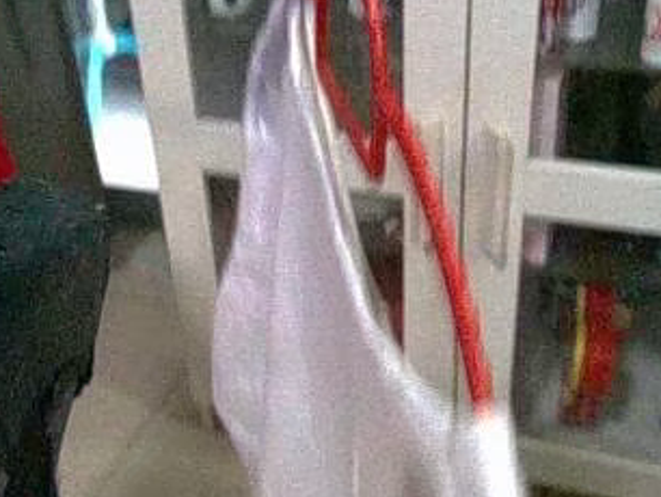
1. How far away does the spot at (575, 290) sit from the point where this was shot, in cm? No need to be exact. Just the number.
103
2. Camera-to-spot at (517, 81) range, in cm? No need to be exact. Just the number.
84
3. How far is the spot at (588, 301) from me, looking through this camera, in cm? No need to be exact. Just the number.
104
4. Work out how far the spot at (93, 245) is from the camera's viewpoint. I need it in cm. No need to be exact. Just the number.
9
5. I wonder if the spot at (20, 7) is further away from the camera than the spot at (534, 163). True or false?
true
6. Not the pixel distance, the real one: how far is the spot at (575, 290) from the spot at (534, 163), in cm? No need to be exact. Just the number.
21
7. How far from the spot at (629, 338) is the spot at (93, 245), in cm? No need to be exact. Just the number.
119
